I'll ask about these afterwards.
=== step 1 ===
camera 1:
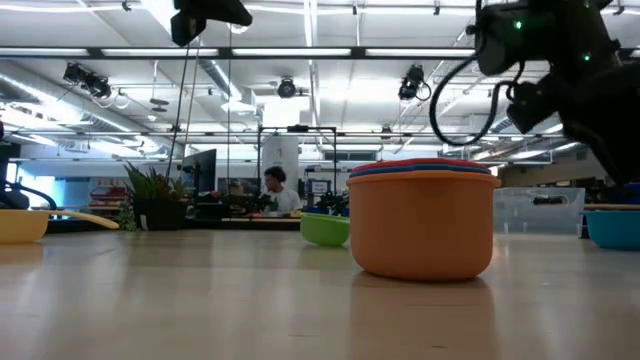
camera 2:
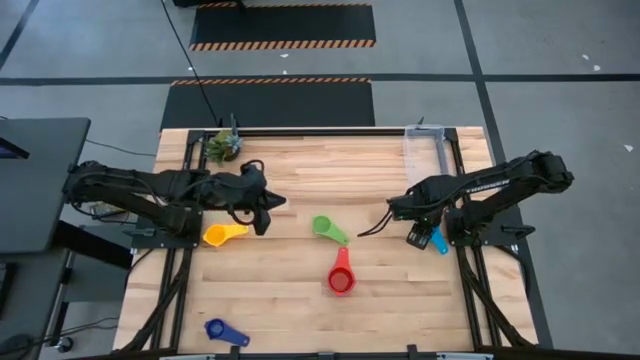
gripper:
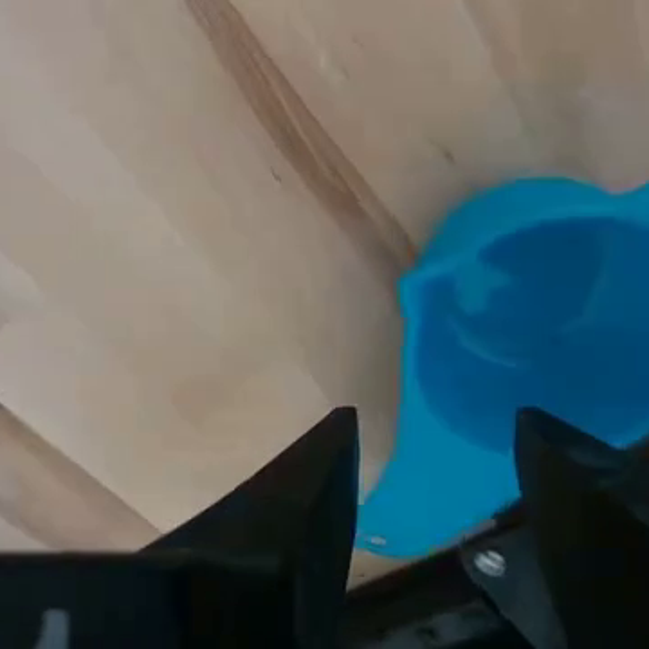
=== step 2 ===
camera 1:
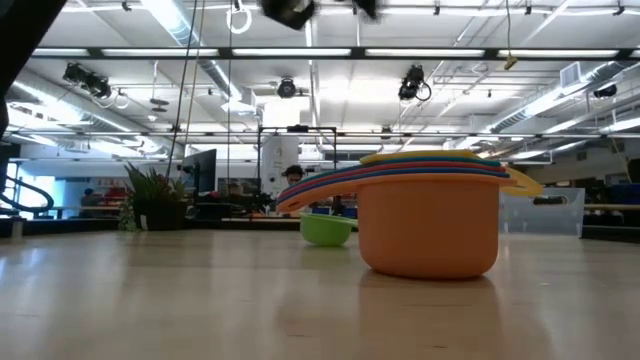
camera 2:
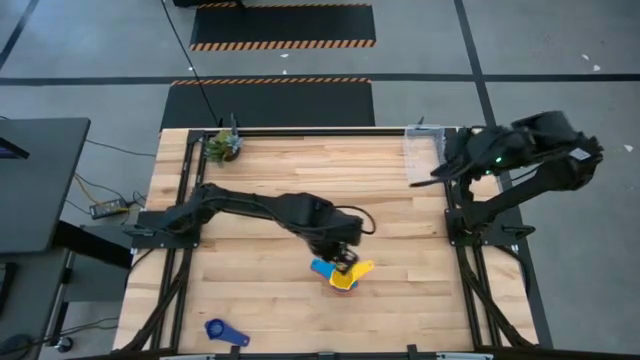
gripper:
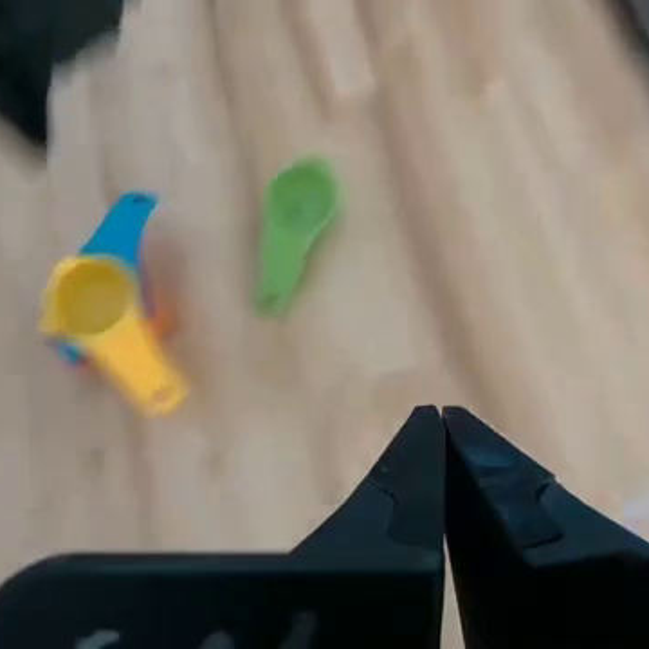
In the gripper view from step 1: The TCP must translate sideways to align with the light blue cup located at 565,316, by 40 millimeters to the right.
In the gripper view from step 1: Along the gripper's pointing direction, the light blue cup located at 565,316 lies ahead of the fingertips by 65 millimeters.
